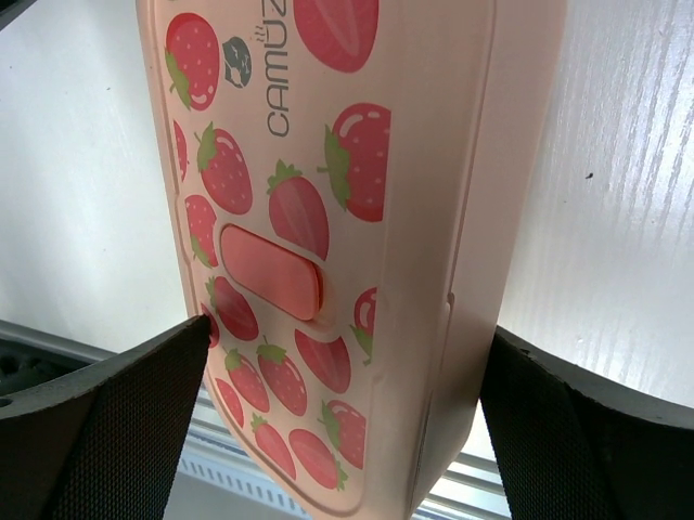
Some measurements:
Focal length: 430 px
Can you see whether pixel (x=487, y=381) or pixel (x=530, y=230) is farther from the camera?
pixel (x=530, y=230)
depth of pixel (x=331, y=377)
11.6 cm
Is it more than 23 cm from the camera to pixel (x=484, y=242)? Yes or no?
no
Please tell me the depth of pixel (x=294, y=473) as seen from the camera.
14.5 cm
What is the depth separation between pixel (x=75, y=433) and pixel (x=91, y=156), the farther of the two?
19.7 cm
